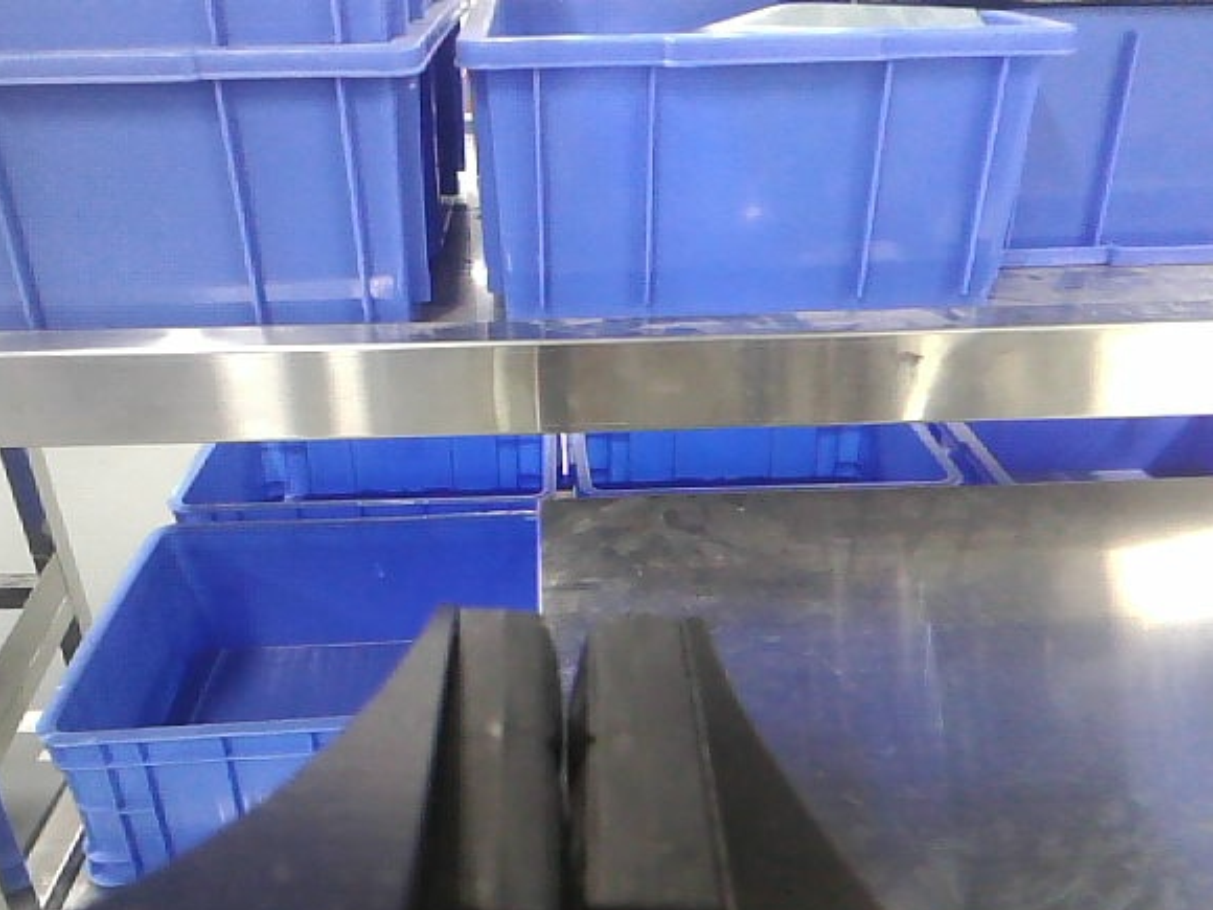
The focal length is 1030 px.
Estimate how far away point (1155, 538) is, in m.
0.584
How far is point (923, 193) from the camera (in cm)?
62.5
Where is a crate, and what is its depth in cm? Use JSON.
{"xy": [676, 168], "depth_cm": 61.3}
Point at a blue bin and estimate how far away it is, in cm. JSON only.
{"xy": [314, 480], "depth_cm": 143.4}
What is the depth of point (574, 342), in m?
0.595
